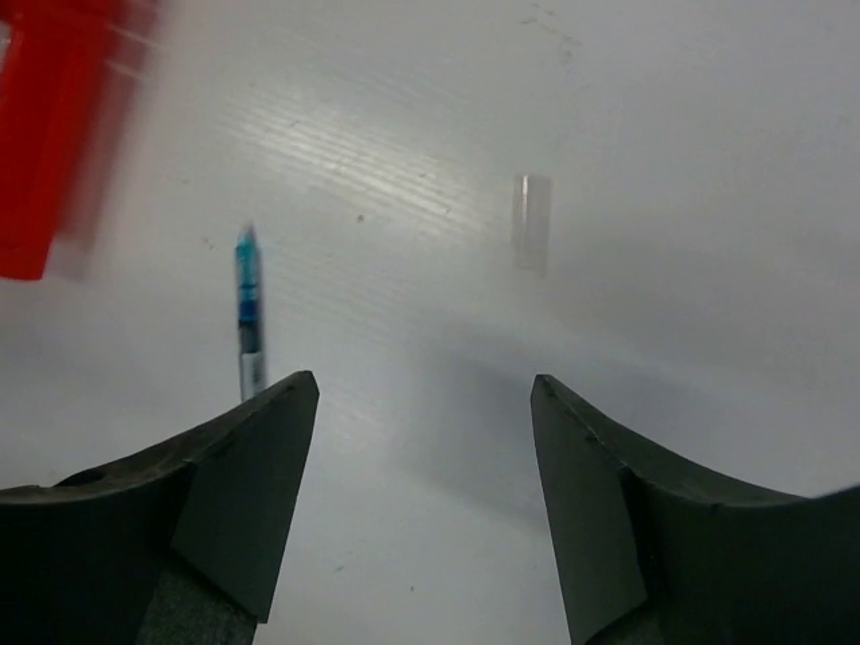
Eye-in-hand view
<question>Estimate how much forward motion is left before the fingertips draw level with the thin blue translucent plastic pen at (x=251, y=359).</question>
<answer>6.7 cm</answer>
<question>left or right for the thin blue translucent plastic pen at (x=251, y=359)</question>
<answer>Left</answer>
